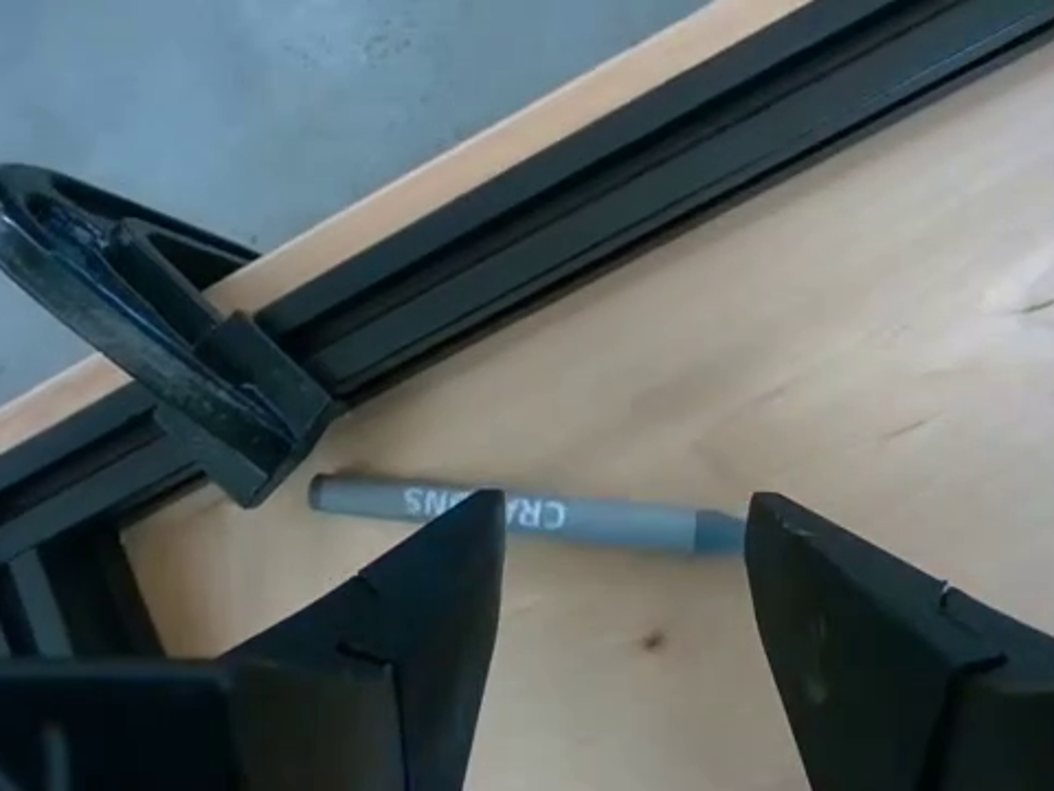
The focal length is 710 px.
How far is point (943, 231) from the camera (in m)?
0.130
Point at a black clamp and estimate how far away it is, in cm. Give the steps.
Location: (104, 260)
Edges: (35, 167), (311, 446)
Apparent size = sqrt((311 - 35)^2 + (446 - 167)^2) = 392 px
Real size: about 7.2 cm
Depth = focal length * real size / apparent size = 710 * 7.2 / 392 = 13.0 cm
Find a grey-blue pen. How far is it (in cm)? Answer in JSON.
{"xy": [615, 524], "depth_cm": 13.3}
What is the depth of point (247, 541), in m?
0.150
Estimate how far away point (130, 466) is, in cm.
13.3
